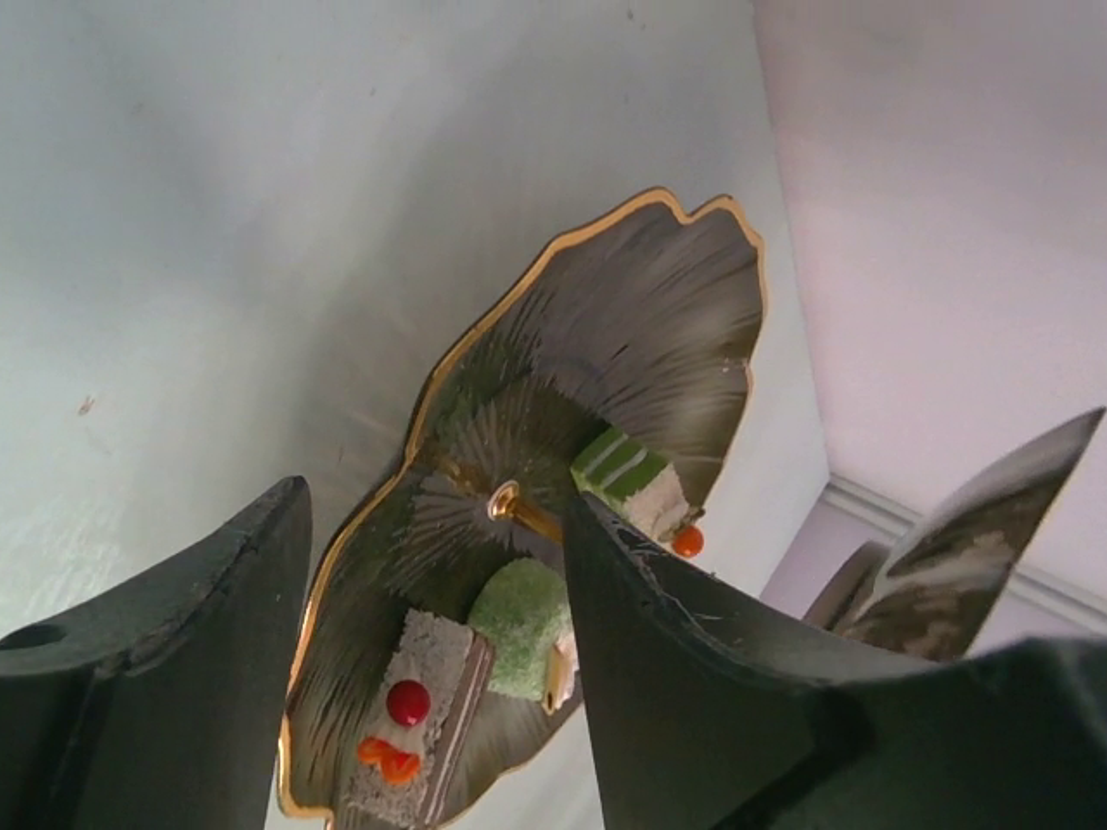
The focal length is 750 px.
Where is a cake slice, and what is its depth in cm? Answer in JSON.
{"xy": [422, 709], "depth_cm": 23.3}
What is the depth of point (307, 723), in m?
0.215
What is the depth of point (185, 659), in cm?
7.9
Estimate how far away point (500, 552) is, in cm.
29.1
